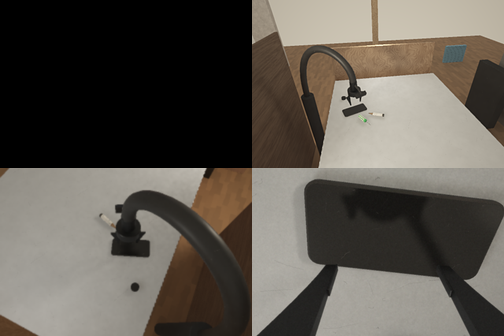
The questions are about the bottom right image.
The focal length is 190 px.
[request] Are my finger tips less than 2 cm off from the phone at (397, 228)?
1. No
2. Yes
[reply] 1
